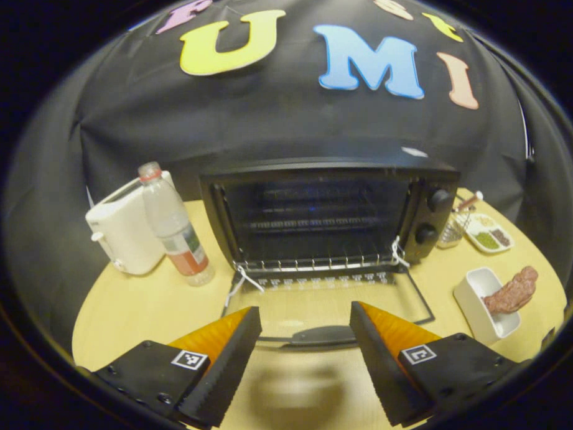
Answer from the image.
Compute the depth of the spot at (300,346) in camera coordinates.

Maybe 19.2 cm.

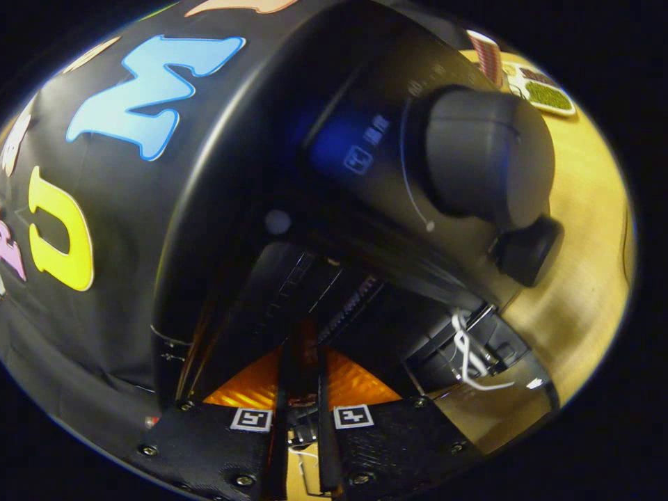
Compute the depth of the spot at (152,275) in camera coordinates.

Maybe 34.9 cm.

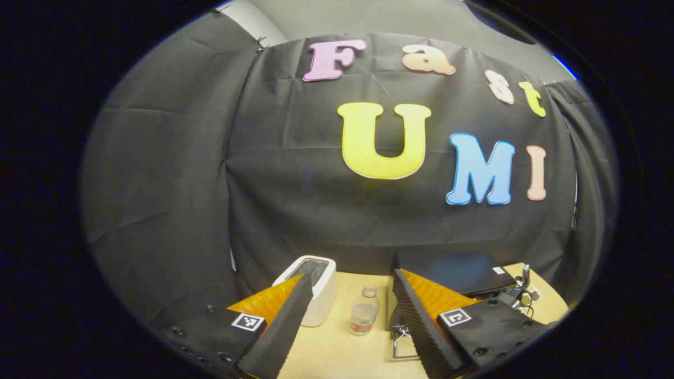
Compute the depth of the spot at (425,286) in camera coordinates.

Maybe 9.8 cm.

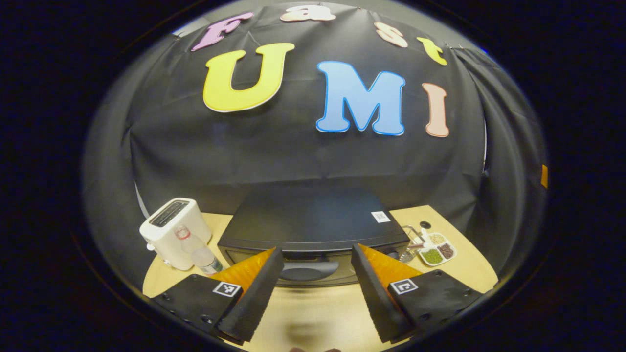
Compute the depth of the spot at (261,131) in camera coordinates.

Maybe 47.4 cm.

